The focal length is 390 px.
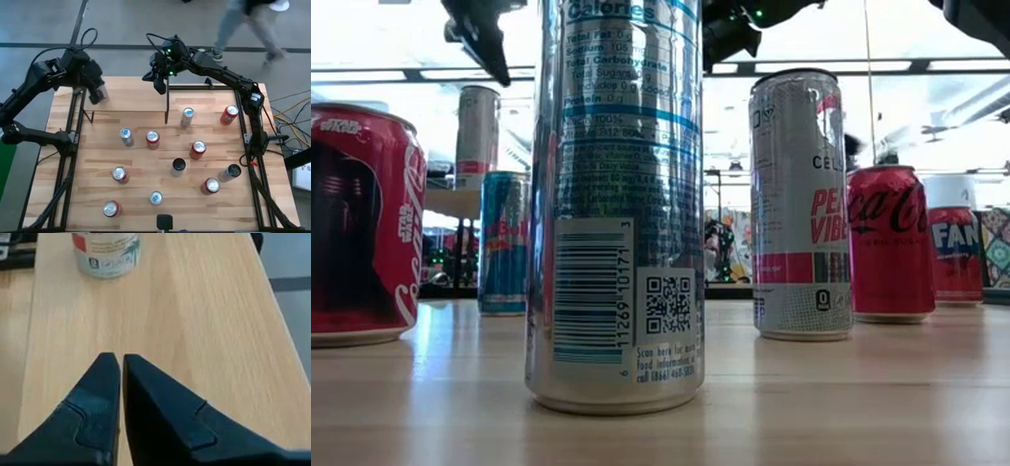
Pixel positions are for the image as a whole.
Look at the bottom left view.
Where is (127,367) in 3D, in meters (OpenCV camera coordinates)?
(-0.007, 0.004, 0.098)

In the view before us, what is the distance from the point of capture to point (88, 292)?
1.064 ft

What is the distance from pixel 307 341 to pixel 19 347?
122.1 centimetres

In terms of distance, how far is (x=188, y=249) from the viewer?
0.35 meters

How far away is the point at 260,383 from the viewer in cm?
28.4

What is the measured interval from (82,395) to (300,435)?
216 mm

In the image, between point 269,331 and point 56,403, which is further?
point 269,331

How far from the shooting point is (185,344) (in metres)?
0.30

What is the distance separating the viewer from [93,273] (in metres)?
0.33

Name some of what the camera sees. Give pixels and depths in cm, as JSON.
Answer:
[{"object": "shelf", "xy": [189, 310], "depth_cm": 31.7}]

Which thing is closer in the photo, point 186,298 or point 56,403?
point 56,403

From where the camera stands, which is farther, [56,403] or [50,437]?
[56,403]

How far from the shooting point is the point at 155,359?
0.956 feet

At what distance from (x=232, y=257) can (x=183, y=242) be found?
4.6 cm

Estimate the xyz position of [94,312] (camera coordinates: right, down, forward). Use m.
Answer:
(-0.049, -0.030, 0.313)

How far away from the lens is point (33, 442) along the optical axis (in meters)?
0.06

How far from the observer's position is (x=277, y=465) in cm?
4.0
